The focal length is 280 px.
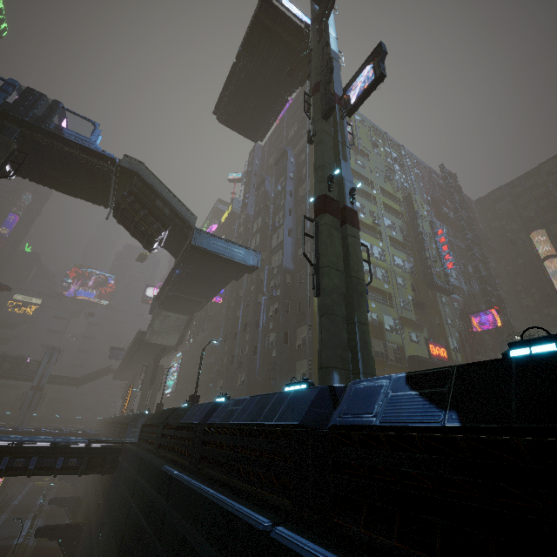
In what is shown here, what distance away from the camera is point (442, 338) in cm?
3509

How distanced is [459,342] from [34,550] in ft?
184

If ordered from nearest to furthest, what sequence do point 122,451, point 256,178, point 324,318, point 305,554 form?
point 305,554 → point 324,318 → point 122,451 → point 256,178

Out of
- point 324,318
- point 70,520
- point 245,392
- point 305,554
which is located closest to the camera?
point 305,554

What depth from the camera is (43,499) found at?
44500 mm

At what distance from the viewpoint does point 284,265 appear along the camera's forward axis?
28.7 metres

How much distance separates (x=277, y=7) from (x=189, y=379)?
4945 cm

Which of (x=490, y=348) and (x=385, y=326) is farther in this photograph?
(x=490, y=348)

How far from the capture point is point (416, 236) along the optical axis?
38.6 metres

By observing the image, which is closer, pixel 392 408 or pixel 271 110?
pixel 392 408

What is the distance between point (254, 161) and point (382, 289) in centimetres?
3448

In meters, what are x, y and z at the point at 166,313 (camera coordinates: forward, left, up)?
(37.22, 14.95, -4.71)

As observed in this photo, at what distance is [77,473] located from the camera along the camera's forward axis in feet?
58.7

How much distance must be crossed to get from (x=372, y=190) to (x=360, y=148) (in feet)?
22.6

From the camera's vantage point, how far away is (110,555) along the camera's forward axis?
45.9 feet

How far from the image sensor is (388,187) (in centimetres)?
4244

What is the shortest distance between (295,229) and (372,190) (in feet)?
49.4

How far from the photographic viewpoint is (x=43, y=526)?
24406mm

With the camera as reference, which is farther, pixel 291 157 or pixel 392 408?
pixel 291 157

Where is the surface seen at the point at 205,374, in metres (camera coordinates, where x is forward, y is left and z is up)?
(41.88, 10.93, -14.46)

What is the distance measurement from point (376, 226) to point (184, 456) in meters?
33.1

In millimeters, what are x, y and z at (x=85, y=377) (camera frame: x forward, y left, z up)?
(63281, 43802, -22445)

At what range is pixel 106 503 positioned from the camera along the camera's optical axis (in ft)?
60.3
